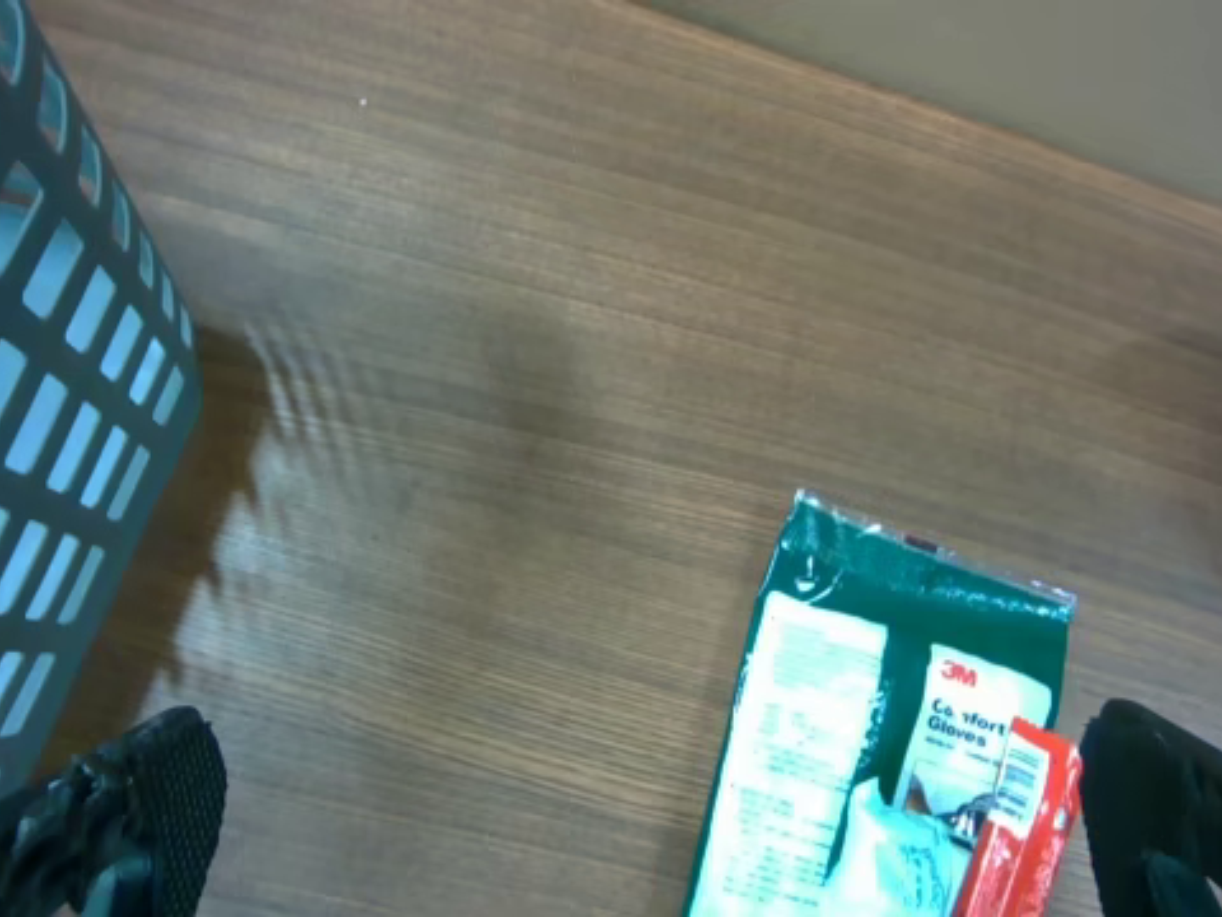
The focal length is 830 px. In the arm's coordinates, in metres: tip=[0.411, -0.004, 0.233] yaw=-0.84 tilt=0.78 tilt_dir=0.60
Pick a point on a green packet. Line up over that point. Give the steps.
Green packet: pixel (902, 650)
Where the gripper would land: (566, 737)
Offset right in the image ≈ 0.137 m
Offset up in the image ≈ 0.036 m
Image right, in the arm's axes = (cos(yaw), sin(yaw)) = (cos(-0.84), sin(-0.84)) = (0.667, -0.745)
Image up, in the arm's axes = (-sin(yaw), cos(yaw)) = (0.745, 0.667)
Move = offset right × image right + offset up × image up = 0.137 × (0.667, -0.745) + 0.036 × (0.745, 0.667) = (0.118, -0.078) m
Target = tip + move = (0.411, -0.004) + (0.118, -0.078) = (0.529, -0.082) m
Distance to move = √(0.118² + (-0.078)²) = 0.141 m
Lined up before the move (within 0.02 m)? 0.141 ≥ 0.02, so no
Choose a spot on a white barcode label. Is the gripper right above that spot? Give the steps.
White barcode label: pixel (1022, 778)
Where the gripper would land: (566, 737)
Offset right in the image ≈ 0.186 m
Offset up in the image ≈ -0.015 m
Image right, in the arm's axes = (cos(yaw), sin(yaw)) = (cos(-0.84), sin(-0.84)) = (0.667, -0.745)
Image up, in the arm's axes = (-sin(yaw), cos(yaw)) = (0.745, 0.667)
Move = offset right × image right + offset up × image up = 0.186 × (0.667, -0.745) + (-0.015) × (0.745, 0.667) = (0.113, -0.149) m
Target = tip + move = (0.411, -0.004) + (0.113, -0.149) = (0.524, -0.153) m
Distance to move = √(0.113² + (-0.149)²) = 0.187 m
Lined up (within 0.02 m)? 0.187 ≥ 0.02, so no
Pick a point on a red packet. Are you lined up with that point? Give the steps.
Red packet: pixel (1022, 836)
Where the gripper would land: (566, 737)
Offset right in the image ≈ 0.183 m
Offset up in the image ≈ -0.037 m
Image right, in the arm's axes = (cos(yaw), sin(yaw)) = (cos(-0.84), sin(-0.84)) = (0.667, -0.745)
Image up, in the arm's axes = (-sin(yaw), cos(yaw)) = (0.745, 0.667)
Move = offset right × image right + offset up × image up = 0.183 × (0.667, -0.745) + (-0.037) × (0.745, 0.667) = (0.094, -0.161) m
Target = tip + move = (0.411, -0.004) + (0.094, -0.161) = (0.505, -0.165) m
Distance to move = √(0.094² + (-0.161)²) = 0.186 m
Lined up (within 0.02 m)? 0.186 ≥ 0.02, so no
